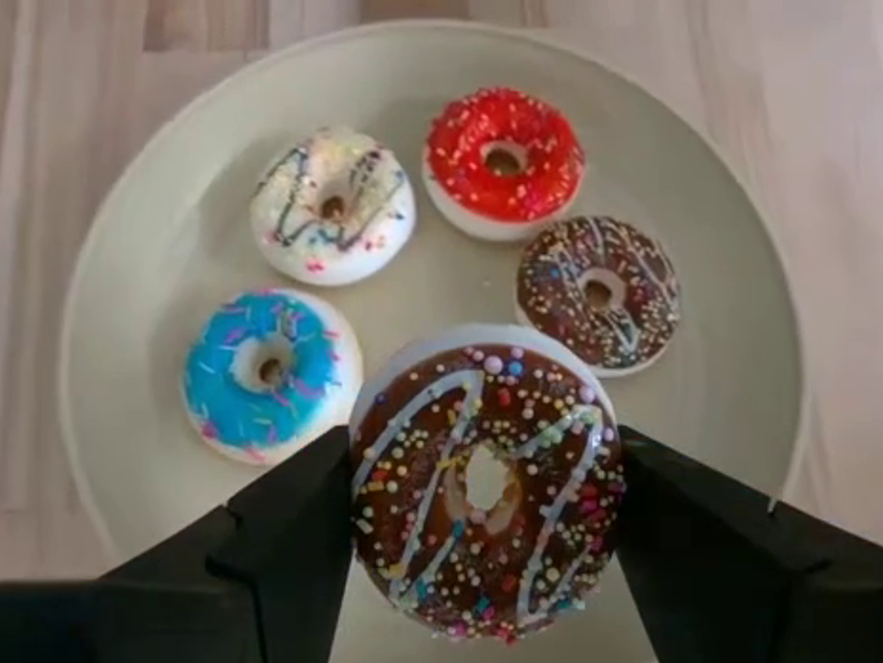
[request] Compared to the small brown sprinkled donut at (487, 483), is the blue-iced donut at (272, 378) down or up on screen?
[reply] up
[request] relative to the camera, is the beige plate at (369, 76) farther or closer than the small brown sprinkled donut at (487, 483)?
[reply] farther
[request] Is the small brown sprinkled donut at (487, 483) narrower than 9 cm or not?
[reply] yes
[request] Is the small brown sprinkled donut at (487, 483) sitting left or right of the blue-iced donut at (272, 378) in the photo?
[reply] right
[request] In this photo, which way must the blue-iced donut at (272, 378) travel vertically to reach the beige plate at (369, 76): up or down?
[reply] up
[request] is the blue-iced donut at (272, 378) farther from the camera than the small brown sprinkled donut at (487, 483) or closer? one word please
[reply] farther
